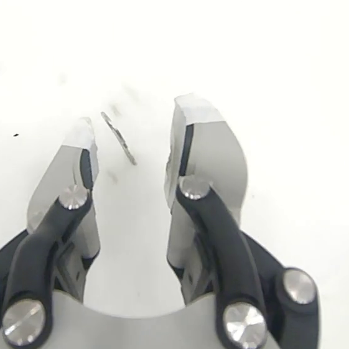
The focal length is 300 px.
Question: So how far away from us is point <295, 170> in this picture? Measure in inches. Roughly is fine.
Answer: roughly 7 inches

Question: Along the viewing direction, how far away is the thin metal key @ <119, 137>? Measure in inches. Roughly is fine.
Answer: roughly 6 inches

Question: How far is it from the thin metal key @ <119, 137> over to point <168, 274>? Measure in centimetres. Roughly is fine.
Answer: roughly 8 centimetres

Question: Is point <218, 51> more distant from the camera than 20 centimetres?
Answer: no

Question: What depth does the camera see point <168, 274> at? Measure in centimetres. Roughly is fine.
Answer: roughly 17 centimetres

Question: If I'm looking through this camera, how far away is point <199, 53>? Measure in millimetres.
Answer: roughly 163 millimetres

